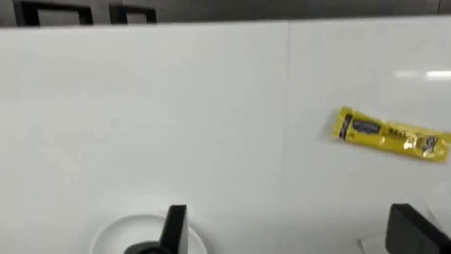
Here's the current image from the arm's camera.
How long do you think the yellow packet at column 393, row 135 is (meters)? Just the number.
0.109

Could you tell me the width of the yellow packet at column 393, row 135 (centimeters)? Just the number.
2.7

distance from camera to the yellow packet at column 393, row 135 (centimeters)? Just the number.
33.9

